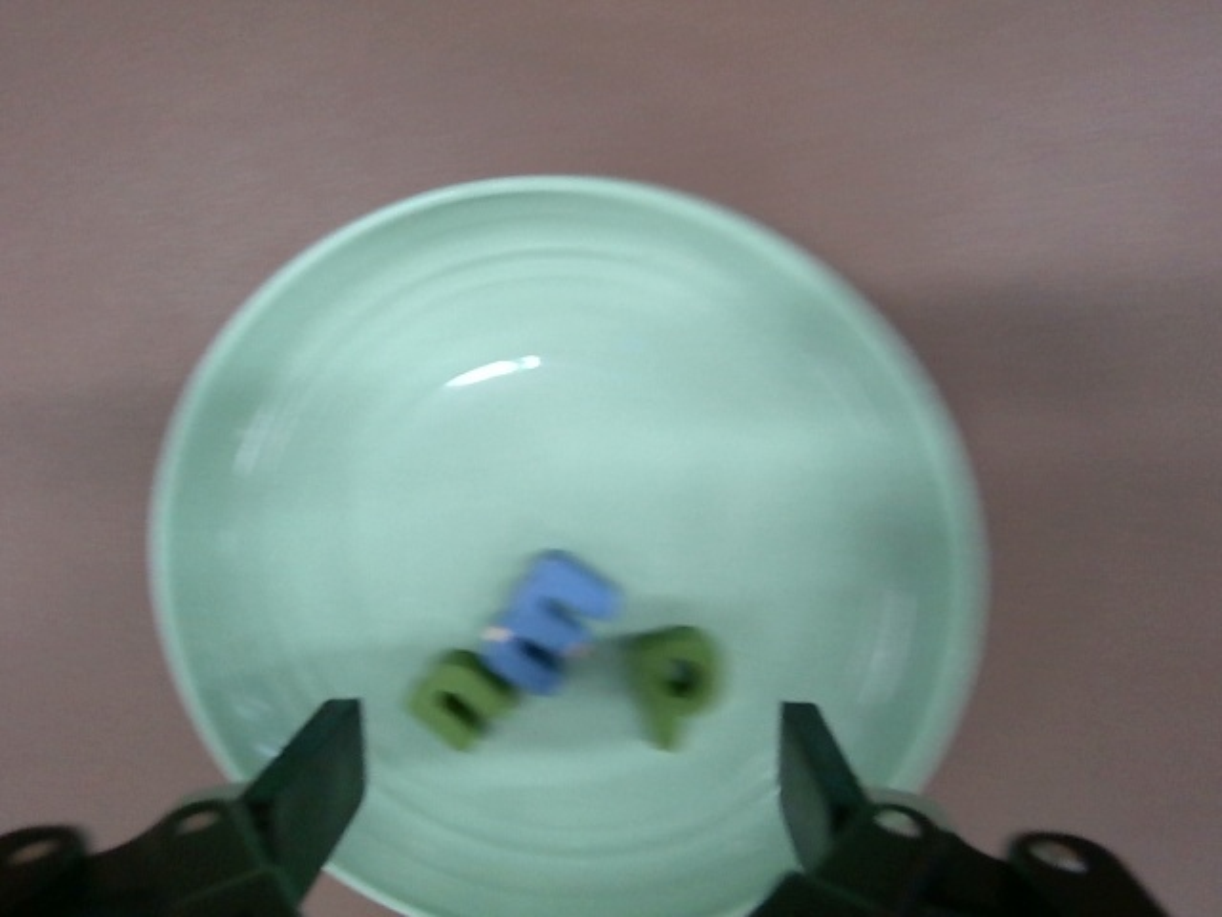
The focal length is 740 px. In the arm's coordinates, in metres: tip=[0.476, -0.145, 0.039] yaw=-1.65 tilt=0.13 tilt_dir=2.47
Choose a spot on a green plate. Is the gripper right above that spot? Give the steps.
Green plate: pixel (571, 213)
Where the gripper would land: (591, 660)
Gap right in the picture ≈ 0.001 m
Gap up in the picture ≈ 0.116 m
Picture right, in the arm's axes = (cos(yaw), sin(yaw)) = (cos(-1.65), sin(-1.65)) = (-0.079, -0.997)
Picture up, in the arm's axes = (-sin(yaw), cos(yaw)) = (0.997, -0.079)
Move = gap right · picture right + gap up · picture up = 0.001 · (-0.079, -0.997) + 0.116 · (0.997, -0.079) = (0.116, -0.010) m
Target = tip + move = (0.476, -0.145) + (0.116, -0.010) = (0.592, -0.155) m
Distance to move = √(0.116² + (-0.010)²) = 0.116 m
Lined up (within 0.02 m)? 0.116 ≥ 0.02, so no
